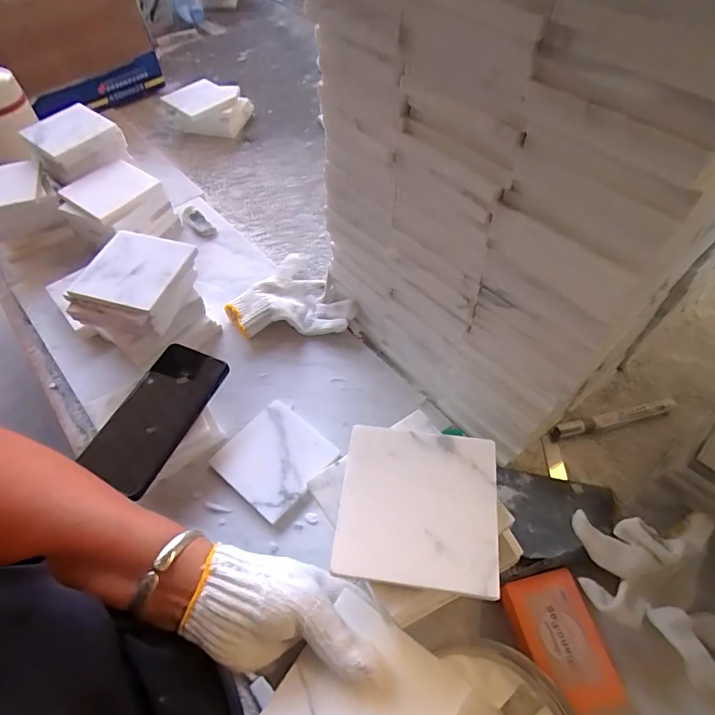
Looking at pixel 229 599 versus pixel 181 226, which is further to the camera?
pixel 181 226

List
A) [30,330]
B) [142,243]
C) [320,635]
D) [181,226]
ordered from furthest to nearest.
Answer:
1. [181,226]
2. [30,330]
3. [142,243]
4. [320,635]

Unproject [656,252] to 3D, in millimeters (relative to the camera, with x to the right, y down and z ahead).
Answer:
(169, -59, 266)

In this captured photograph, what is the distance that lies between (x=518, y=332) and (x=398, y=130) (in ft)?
0.614

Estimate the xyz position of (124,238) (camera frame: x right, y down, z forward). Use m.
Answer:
(-0.272, -0.139, 0.549)

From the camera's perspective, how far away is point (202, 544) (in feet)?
1.070

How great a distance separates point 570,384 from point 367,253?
0.241m

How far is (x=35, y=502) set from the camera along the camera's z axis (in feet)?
0.991

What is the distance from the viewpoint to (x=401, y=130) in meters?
0.366

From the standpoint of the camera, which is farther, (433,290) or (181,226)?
(181,226)

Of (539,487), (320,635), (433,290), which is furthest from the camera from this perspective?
(539,487)

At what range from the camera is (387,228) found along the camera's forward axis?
449 mm

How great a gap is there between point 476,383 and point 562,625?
219 millimetres

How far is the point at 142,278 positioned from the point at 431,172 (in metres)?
0.326

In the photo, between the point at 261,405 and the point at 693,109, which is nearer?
the point at 693,109

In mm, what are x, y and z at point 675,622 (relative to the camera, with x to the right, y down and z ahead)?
(253, 211, 374)

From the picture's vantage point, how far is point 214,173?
83.4cm

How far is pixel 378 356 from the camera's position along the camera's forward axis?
59.6 centimetres

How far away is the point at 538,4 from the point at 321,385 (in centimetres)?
41.4

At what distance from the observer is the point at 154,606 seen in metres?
0.306

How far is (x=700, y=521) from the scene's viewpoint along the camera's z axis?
41.7cm

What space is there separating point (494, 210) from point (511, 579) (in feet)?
1.005

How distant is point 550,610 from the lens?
392 mm
